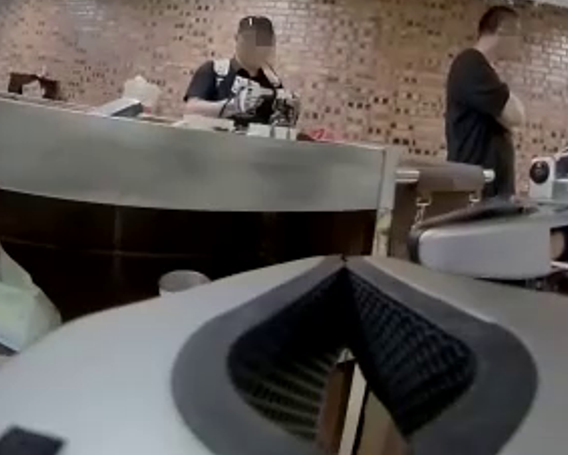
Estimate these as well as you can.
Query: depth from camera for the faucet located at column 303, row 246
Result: I'd need a view that shows the faucet, and this one doesn't.
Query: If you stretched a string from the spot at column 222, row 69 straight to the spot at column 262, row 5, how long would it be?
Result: It comes to 1.26 metres.
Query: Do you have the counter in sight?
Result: yes
